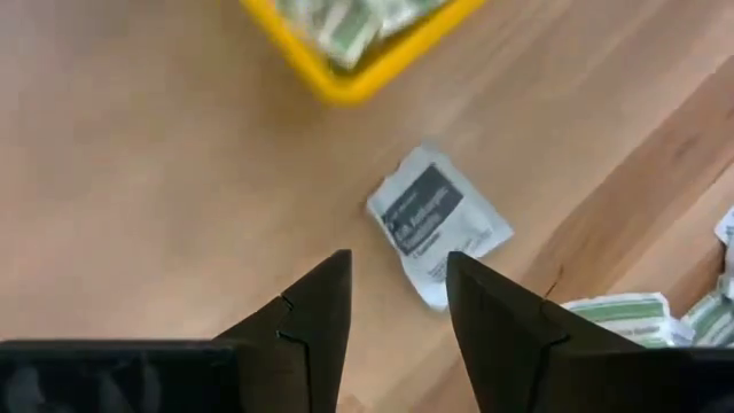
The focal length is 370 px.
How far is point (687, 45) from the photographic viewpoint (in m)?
0.176

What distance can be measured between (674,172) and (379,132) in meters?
0.150

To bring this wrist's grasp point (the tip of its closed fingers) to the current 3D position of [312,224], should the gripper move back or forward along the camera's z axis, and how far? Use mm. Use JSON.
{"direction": "forward", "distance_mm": 40}

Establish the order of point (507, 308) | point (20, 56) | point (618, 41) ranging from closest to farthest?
point (507, 308) < point (20, 56) < point (618, 41)

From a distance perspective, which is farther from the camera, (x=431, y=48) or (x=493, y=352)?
(x=431, y=48)

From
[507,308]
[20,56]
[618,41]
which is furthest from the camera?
[618,41]

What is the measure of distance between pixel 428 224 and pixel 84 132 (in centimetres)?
13.4

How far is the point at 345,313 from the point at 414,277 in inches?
2.84

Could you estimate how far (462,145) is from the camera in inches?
6.24

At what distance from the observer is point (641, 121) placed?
17.5 cm

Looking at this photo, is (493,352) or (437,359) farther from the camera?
(437,359)

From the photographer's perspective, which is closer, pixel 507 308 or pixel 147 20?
pixel 507 308

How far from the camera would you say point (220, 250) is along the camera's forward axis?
0.470 feet

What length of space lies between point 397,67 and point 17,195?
139mm

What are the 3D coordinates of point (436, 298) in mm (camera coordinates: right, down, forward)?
(29, 39, 160)

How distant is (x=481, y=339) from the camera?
3.24 inches

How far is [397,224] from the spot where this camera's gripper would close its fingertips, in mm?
46

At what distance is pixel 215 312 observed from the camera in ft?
0.474

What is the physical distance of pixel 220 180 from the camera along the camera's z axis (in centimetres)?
14.1

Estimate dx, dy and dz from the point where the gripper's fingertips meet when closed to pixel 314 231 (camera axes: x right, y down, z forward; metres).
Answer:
(-0.032, -0.010, 0.040)

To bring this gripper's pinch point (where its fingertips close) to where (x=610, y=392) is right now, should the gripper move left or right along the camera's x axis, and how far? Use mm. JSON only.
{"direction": "right", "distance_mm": 20}

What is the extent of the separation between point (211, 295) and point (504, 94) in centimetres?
14.7

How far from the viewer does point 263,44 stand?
140 mm

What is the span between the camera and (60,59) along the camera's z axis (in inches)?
5.05

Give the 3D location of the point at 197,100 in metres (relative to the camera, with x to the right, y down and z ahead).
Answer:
(-0.064, -0.041, 0.138)

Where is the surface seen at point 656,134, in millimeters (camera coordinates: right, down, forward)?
(138, -36, 177)

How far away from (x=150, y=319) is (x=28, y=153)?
72 millimetres
